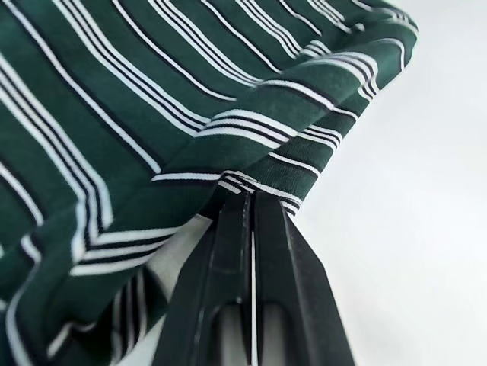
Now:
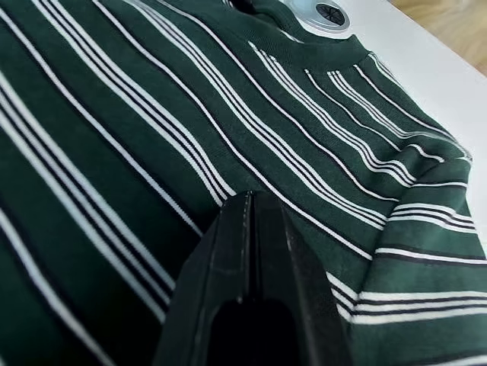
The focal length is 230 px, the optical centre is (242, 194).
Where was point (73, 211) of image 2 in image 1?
[15, 98]
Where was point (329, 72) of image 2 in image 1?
out of view
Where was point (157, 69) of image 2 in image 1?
out of view
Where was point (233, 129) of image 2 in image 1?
[153, 24]
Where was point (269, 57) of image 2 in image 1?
out of view
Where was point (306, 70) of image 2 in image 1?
out of view
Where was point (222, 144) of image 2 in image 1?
[139, 38]
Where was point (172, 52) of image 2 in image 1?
out of view
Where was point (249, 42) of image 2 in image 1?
out of view
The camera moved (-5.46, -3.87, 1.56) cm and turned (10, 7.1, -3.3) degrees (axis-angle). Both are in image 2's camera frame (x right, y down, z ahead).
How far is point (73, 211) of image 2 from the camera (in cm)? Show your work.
Same point in image 1: (15, 98)
Lens distortion: small
With the camera's turn undone = (15, 98) rotated by (-10, -7.1, 3.3) degrees = (-25, 118)
Parallax in x = -25 − 73 = -98 px
Pixels from centre = -25 − 242 = -267 px
Depth = (focal length × move right − pixels from centre × move ahead) ÷ parallax = (230 × (-5.46) − (-267) × 1.56) ÷ (-98) = (-1255.8 − (-416.52)) ÷ (-98) = -839.28 ÷ (-98) = 8.6 cm
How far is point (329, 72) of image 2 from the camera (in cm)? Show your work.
Same point in image 1: out of view, so can't triangulate
Depth by eye ≈ 17.2 cm
